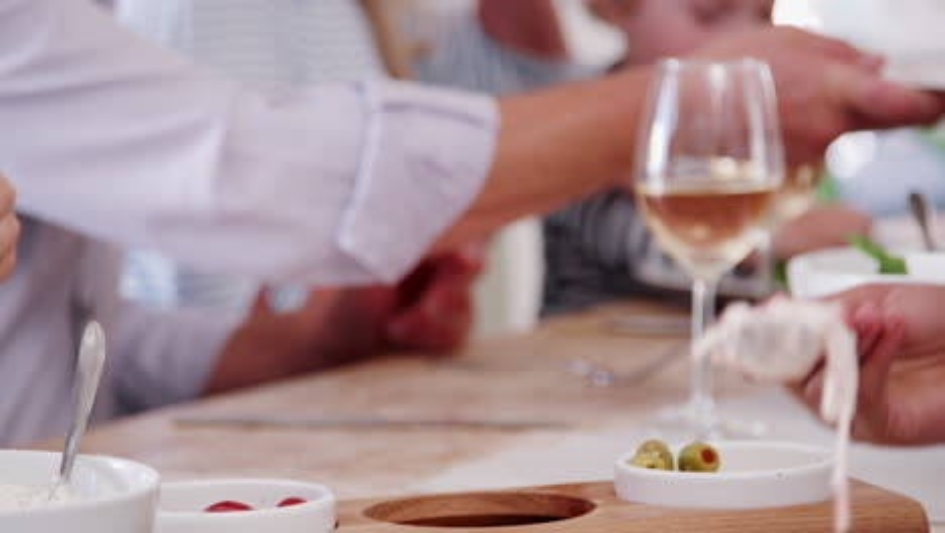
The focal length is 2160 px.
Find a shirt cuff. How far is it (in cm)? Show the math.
Location: (414, 172)
Edge pixels: (370, 271), (455, 91)
Size in pixels = √((455 - 370)² + (271 - 91)²) = 199 px
Physical size ≈ 12.1 cm
Depth = focal length · physical size / size in pixels = 2160 · 12.1 / 199 = 131.3 cm
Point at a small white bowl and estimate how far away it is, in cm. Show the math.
Location: (736, 479)
Edge pixels: (616, 487), (830, 471)
Size in pixels = √((830 - 616)² + (487 - 471)²) = 215 px
Physical size ≈ 9.0 cm
Depth = focal length · physical size / size in pixels = 2160 · 9.0 / 215 = 90.4 cm
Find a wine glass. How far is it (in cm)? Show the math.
Location: (709, 188)
Edge pixels: (701, 435), (713, 63)
Size in pixels = √((713 - 701)² + (435 - 63)²) = 372 px
Physical size ≈ 20.8 cm
Depth = focal length · physical size / size in pixels = 2160 · 20.8 / 372 = 120.8 cm
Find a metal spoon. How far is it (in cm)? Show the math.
Location: (81, 398)
Edge pixels: (53, 497), (97, 324)
Size in pixels = √((97 - 53)² + (497 - 324)²) = 179 px
Physical size ≈ 7.2 cm
Depth = focal length · physical size / size in pixels = 2160 · 7.2 / 179 = 86.9 cm
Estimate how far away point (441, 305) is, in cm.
154.1
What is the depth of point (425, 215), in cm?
132.3
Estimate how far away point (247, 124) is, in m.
1.29
